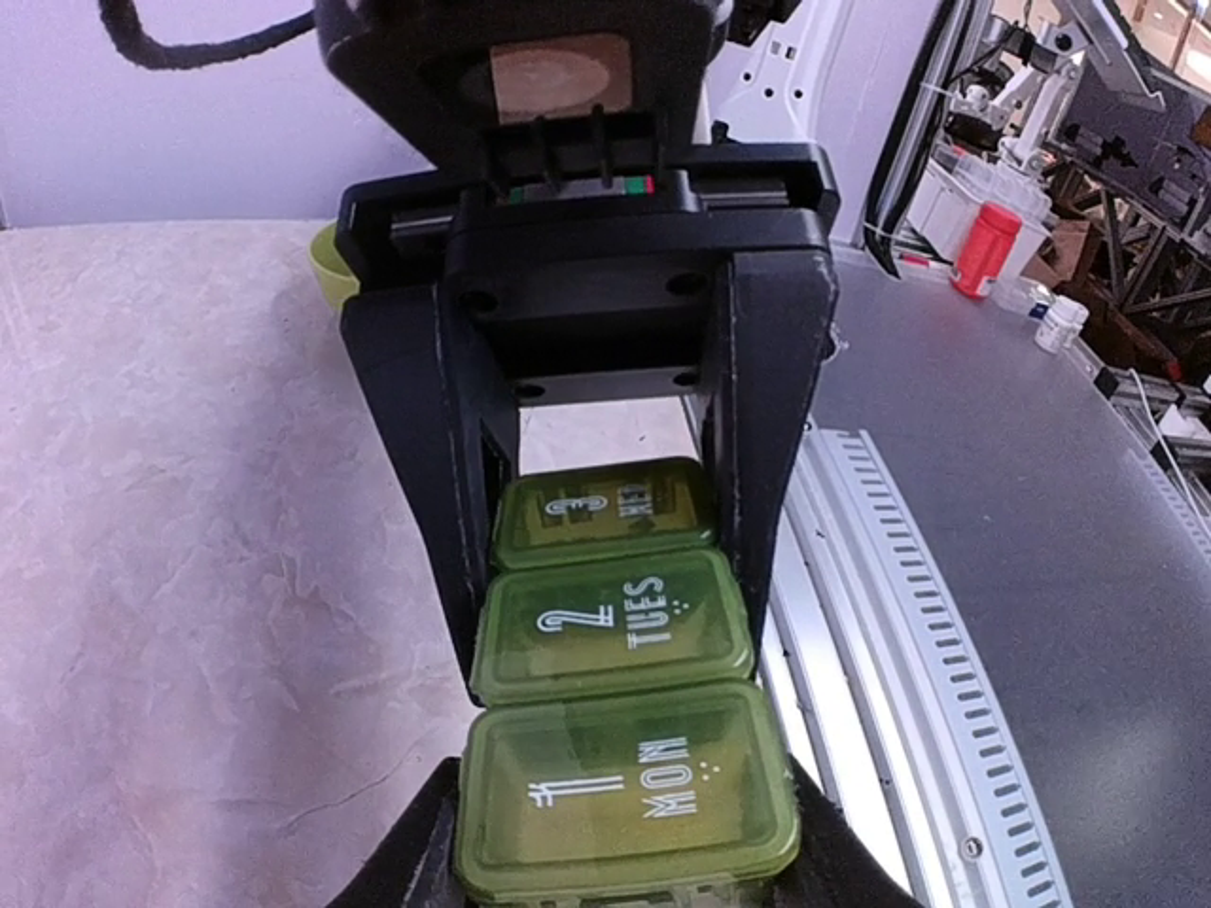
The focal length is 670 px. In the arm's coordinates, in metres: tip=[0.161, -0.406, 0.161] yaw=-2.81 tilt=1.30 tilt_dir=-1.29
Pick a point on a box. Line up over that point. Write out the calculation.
Box: at (619, 509)
Spot straight below the gripper: (615, 785)
Gap right in the image: about -0.002 m
Gap up in the image: about 0.044 m
Image right, in the arm's axes = (cos(yaw), sin(yaw)) = (cos(-2.81), sin(-2.81)) = (-0.946, -0.326)
Image up, in the arm's axes = (-sin(yaw), cos(yaw)) = (0.326, -0.946)
Move = gap right * image right + gap up * image up = -0.002 * (-0.946, -0.326) + 0.044 * (0.326, -0.946) = (0.016, -0.041) m
Target = tip + move = (0.161, -0.406) + (0.016, -0.041) = (0.177, -0.447) m
Distance to move = sqrt(0.016^2 + (-0.041)^2) = 0.044 m
Lined up already (within 0.02 m)? 0.044 >= 0.02, so no
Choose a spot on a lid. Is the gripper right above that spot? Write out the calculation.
Lid: at (640, 793)
Spot straight below the gripper: (615, 785)
Gap right in the image: about -0.002 m
Gap up in the image: about -0.010 m
Image right, in the arm's axes = (cos(yaw), sin(yaw)) = (cos(-2.81), sin(-2.81)) = (-0.946, -0.326)
Image up, in the arm's axes = (-sin(yaw), cos(yaw)) = (0.326, -0.946)
Move = gap right * image right + gap up * image up = -0.002 * (-0.946, -0.326) + (-0.010) * (0.326, -0.946) = (-0.001, 0.010) m
Target = tip + move = (0.161, -0.406) + (-0.001, 0.010) = (0.160, -0.396) m
Distance to move = sqrt((-0.001)^2 + 0.010^2) = 0.010 m
Lined up (within 0.02 m)? 0.010 < 0.02, so yes
